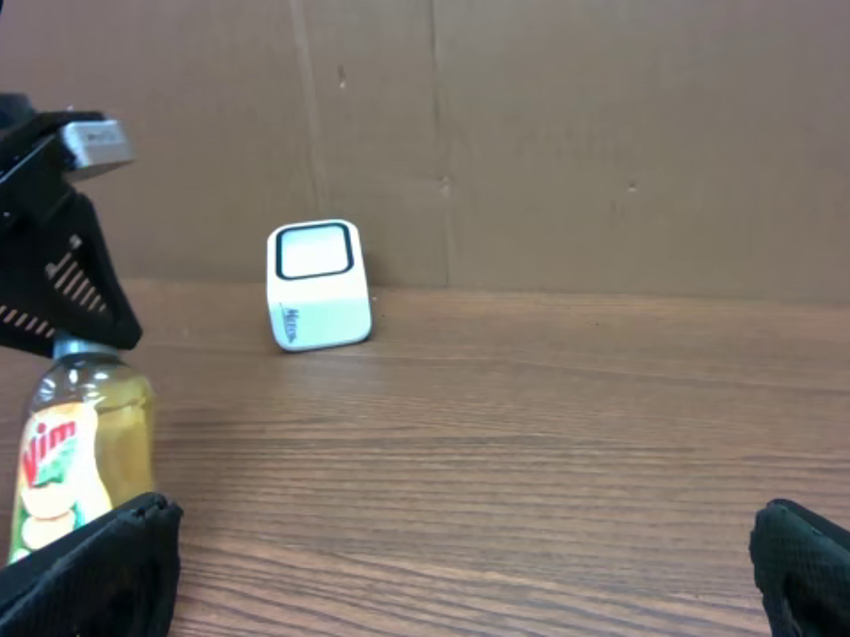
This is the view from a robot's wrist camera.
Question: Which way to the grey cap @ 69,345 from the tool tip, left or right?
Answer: left

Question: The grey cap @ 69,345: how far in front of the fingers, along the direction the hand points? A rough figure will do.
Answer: roughly 18 centimeters

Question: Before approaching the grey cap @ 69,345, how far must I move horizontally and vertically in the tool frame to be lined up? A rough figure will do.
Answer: 20 centimeters to the left, 6 centimeters down

